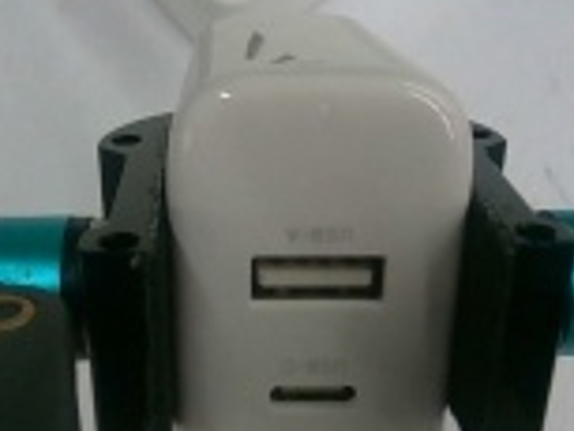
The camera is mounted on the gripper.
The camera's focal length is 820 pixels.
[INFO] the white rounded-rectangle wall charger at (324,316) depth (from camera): 91 mm.
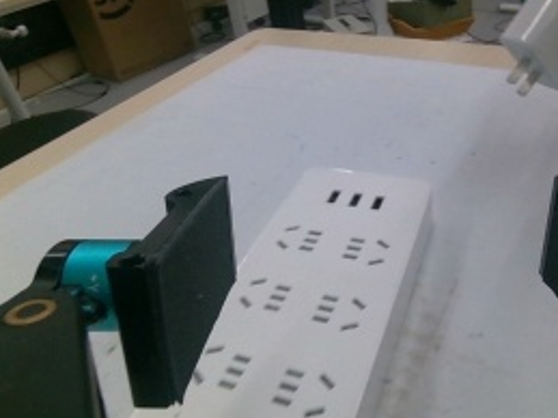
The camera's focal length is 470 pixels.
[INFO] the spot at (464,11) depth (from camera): 2105 mm.
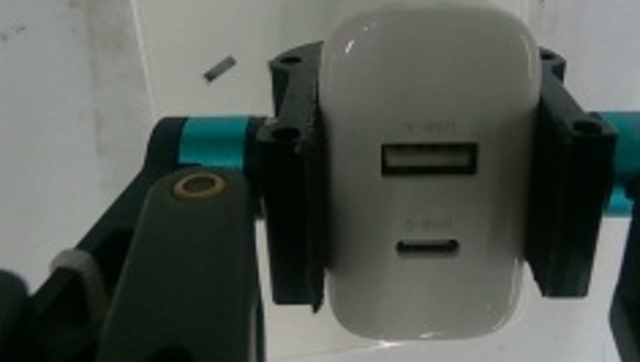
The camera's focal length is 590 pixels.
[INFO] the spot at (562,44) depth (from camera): 161 mm.
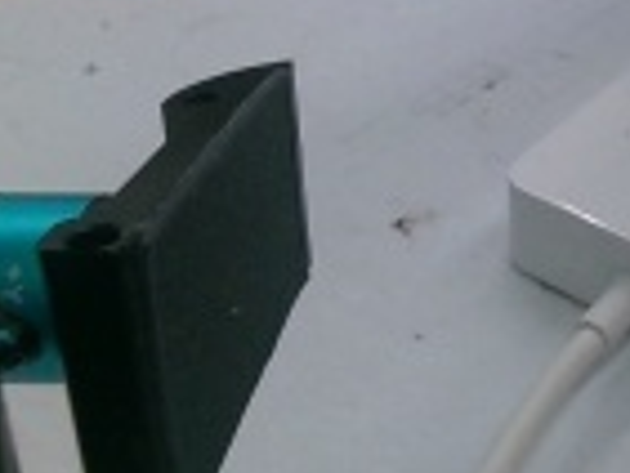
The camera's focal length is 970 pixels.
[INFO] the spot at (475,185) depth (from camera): 295 mm.
